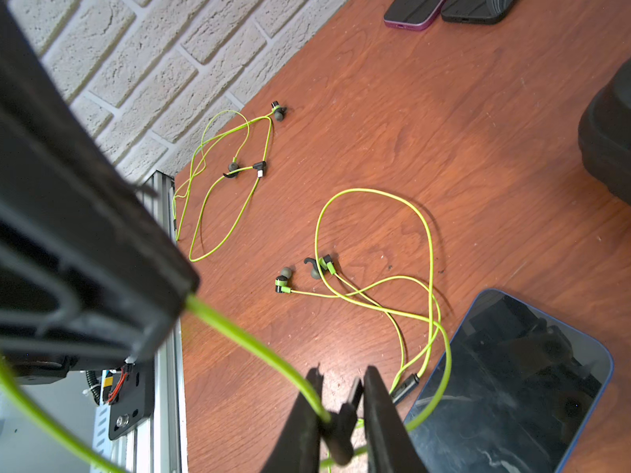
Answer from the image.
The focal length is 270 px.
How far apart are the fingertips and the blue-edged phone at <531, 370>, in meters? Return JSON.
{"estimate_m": 0.119}
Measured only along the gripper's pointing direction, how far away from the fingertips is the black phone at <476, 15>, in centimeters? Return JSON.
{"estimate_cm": 25.1}
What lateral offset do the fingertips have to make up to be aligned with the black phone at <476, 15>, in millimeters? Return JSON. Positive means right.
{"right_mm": 124}
